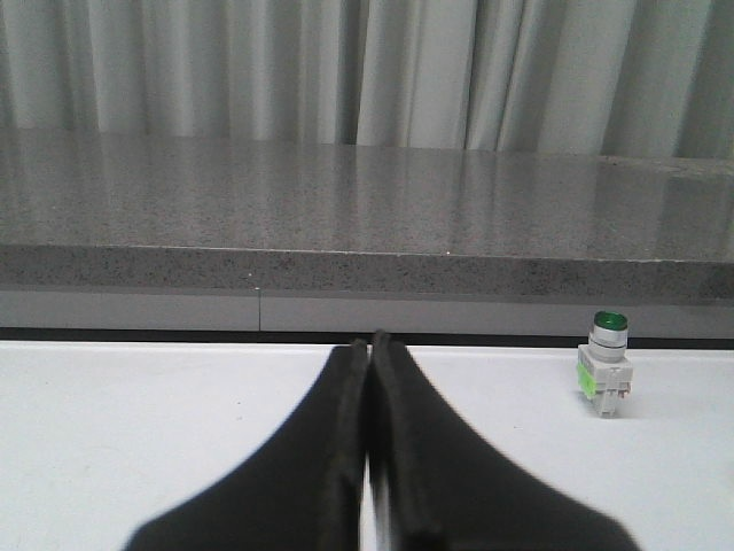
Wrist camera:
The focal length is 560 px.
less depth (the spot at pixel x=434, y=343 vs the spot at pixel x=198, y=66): the spot at pixel x=434, y=343
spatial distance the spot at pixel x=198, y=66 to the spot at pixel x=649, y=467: 96.9 centimetres
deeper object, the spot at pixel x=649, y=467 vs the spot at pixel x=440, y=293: the spot at pixel x=440, y=293
